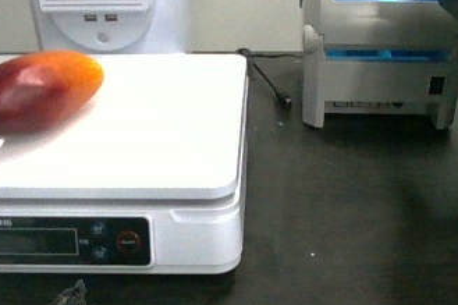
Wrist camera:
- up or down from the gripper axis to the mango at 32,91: Down.
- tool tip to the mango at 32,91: 37.5 cm.
